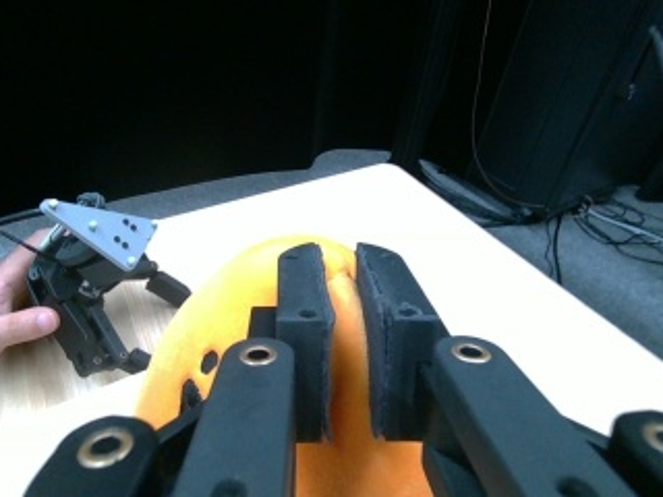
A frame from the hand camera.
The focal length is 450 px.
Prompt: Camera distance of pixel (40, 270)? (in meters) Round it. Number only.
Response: 0.3

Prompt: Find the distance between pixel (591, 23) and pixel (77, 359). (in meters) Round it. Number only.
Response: 1.5

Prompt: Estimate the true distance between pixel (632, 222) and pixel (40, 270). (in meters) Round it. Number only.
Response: 2.0

